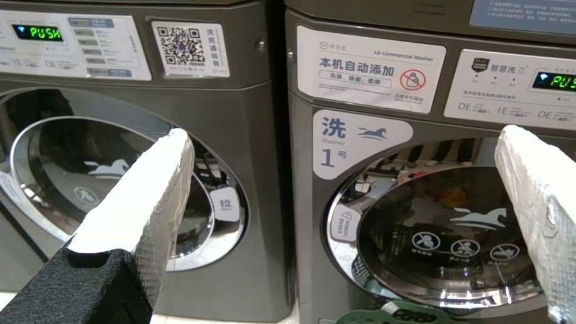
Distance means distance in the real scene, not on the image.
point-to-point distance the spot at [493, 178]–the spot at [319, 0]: 39.5 cm
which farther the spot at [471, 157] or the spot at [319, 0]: the spot at [471, 157]
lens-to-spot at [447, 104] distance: 54.4 cm
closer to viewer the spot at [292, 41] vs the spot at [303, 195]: the spot at [292, 41]
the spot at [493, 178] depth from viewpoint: 63.8 cm
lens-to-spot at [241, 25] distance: 56.7 cm
